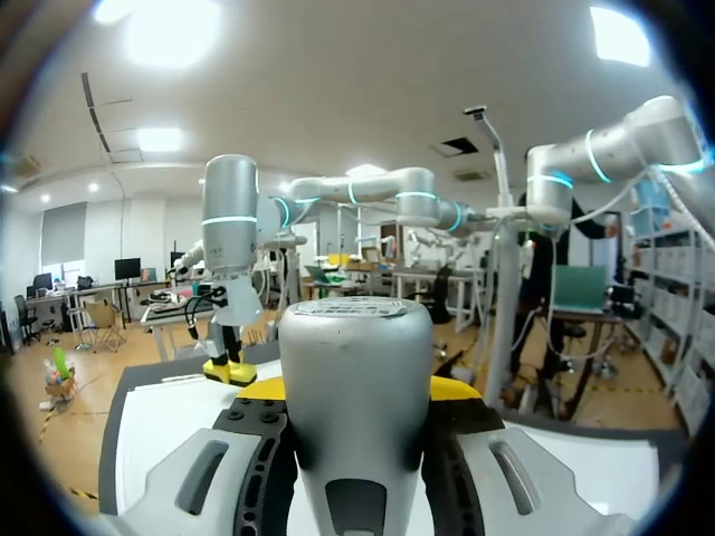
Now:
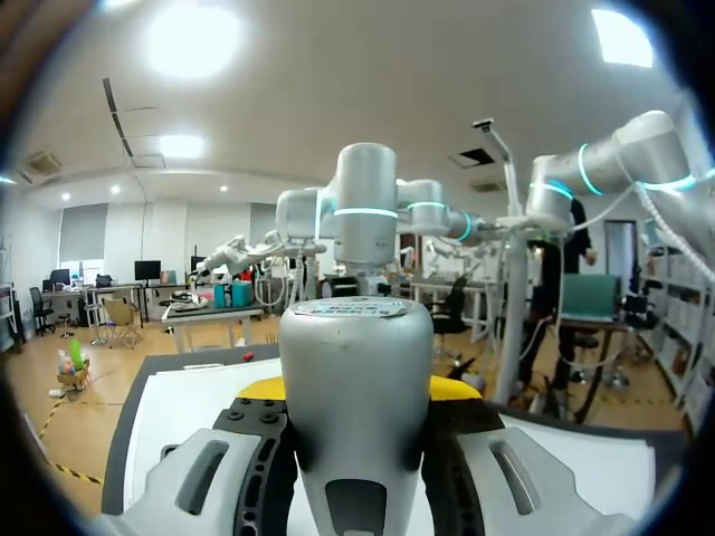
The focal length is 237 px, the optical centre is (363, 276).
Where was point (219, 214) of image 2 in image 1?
[198, 208]
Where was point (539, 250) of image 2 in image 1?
[530, 242]
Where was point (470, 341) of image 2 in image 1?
[455, 330]
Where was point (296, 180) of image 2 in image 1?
[275, 171]
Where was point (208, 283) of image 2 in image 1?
[188, 279]
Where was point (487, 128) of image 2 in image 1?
[480, 116]
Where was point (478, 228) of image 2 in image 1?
[468, 219]
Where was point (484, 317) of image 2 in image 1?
[468, 306]
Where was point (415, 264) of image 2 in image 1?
[396, 253]
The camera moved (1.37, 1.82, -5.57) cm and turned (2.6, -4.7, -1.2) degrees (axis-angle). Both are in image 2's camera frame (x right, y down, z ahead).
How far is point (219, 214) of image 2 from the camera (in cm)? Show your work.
Same point in image 1: (198, 208)
Lens distortion: too large to triangulate
Depth ≈ 421.0 cm
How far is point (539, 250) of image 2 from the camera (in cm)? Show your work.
Same point in image 1: (530, 242)
Lens distortion: too large to triangulate
Depth ≈ 82.6 cm
